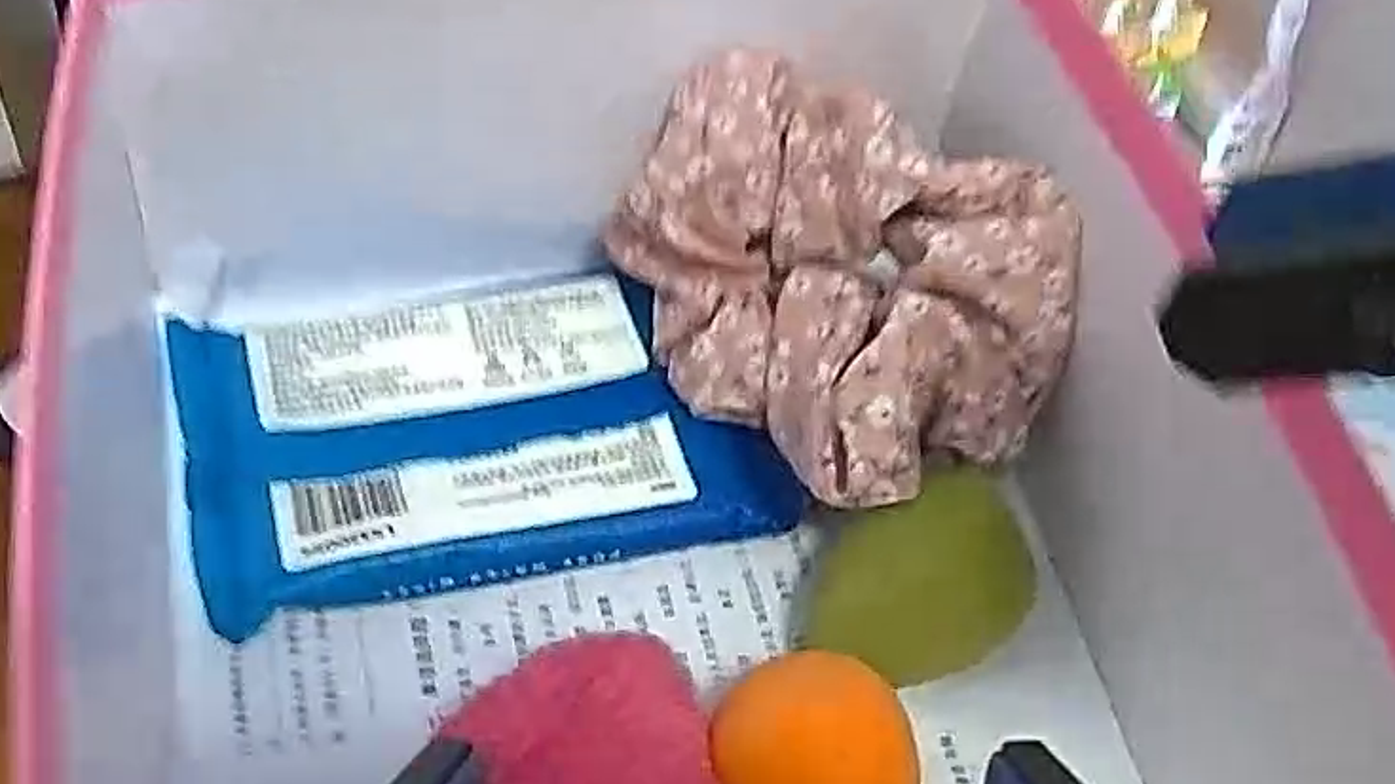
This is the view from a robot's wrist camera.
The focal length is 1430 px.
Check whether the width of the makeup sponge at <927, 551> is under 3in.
yes
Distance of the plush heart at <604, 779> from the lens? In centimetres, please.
~24.5cm
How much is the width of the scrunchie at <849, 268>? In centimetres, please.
~7.3cm
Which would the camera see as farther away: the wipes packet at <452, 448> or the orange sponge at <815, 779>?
the wipes packet
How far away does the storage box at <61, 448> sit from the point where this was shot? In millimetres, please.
~201mm
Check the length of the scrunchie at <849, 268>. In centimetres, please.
~10.5cm
